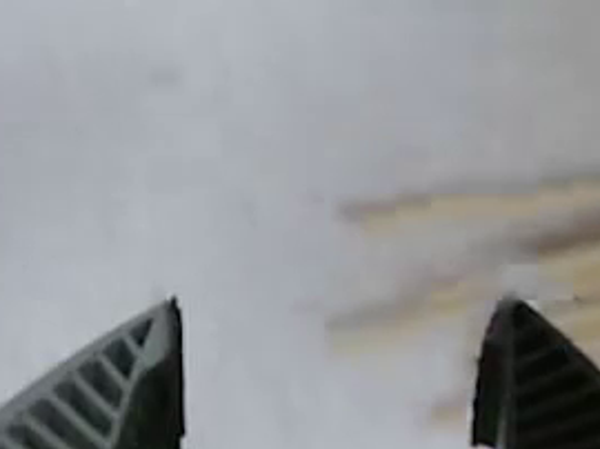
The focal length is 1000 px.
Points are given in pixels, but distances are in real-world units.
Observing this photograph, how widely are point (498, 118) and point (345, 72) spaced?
0.111 feet

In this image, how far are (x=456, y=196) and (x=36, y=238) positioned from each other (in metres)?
0.094

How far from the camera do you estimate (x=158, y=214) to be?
0.726ft

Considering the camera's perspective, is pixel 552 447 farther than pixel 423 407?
No

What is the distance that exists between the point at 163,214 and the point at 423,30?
0.227ft

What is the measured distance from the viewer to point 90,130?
0.717 ft

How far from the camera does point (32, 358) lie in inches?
9.02

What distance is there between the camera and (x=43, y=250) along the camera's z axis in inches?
8.84

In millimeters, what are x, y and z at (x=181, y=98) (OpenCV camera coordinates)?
(-26, -27, 216)

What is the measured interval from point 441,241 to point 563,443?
0.384ft

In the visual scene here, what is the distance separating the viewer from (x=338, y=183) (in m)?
0.218

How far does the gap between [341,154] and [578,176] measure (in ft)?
0.164

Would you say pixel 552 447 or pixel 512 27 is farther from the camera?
pixel 512 27

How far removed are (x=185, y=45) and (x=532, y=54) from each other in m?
0.073

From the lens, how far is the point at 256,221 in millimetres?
220

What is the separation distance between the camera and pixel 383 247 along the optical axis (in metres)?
0.220

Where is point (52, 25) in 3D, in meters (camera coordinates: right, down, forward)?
(-0.054, -0.043, 0.214)

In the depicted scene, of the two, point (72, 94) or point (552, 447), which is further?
point (72, 94)

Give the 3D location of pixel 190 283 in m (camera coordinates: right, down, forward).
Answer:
(-0.025, 0.013, 0.224)

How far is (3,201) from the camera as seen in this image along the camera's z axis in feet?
0.731

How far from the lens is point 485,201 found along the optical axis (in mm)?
216
